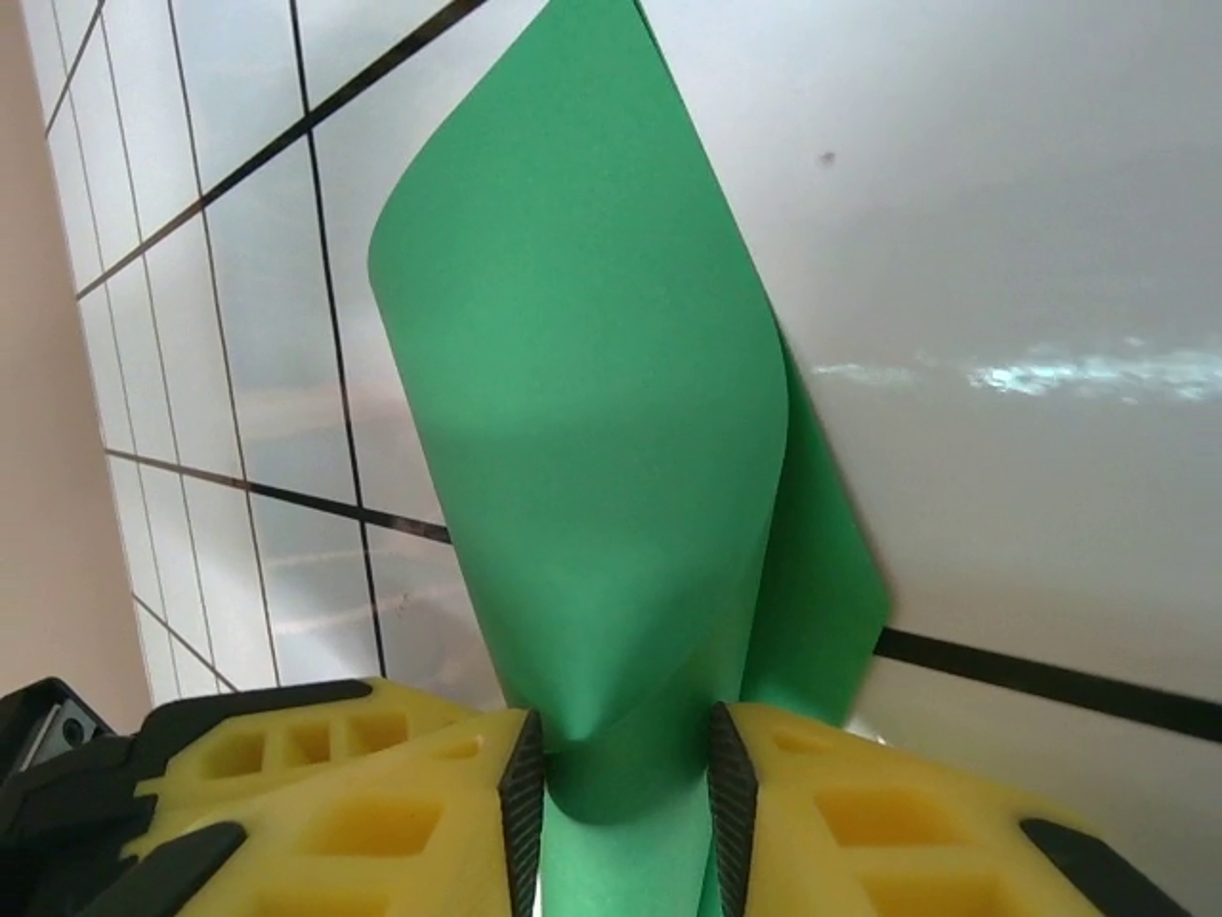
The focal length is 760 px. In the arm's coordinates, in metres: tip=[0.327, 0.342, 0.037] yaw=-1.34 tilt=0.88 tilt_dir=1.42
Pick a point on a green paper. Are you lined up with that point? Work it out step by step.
Green paper: pixel (592, 358)
Going straight down, the gripper lands at: (732, 693)
Gap right in the picture ≈ -0.027 m
Gap up in the picture ≈ 0.047 m
Picture right, in the arm's axes = (cos(yaw), sin(yaw)) = (cos(-1.34), sin(-1.34)) = (0.229, -0.973)
Picture up, in the arm's axes = (-sin(yaw), cos(yaw)) = (0.973, 0.229)
Move = gap right × picture right + gap up × picture up = -0.027 × (0.229, -0.973) + 0.047 × (0.973, 0.229) = (0.040, 0.037) m
Target = tip + move = (0.327, 0.342) + (0.040, 0.037) = (0.367, 0.379) m
Distance to move = √(0.040² + 0.037²) = 0.054 m
Lined up (within 0.02 m)? 0.054 ≥ 0.02, so no
